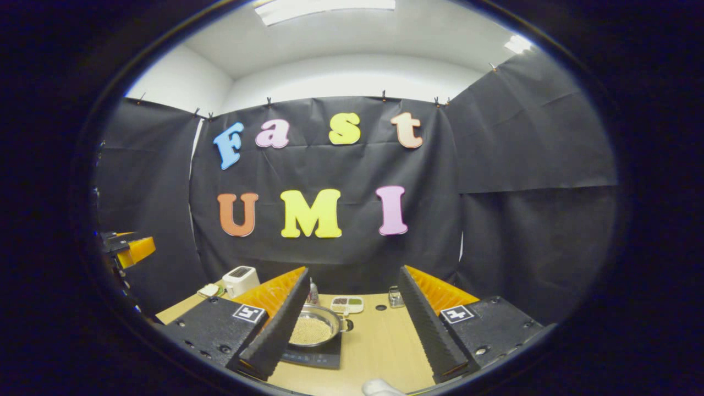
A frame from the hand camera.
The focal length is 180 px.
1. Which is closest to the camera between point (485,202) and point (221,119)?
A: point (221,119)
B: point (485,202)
B
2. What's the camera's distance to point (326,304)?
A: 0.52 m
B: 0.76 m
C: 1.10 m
B
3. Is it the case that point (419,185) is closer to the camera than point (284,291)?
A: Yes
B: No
B
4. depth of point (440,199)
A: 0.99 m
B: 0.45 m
A
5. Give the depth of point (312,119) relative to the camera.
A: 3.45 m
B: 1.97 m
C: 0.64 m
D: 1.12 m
D
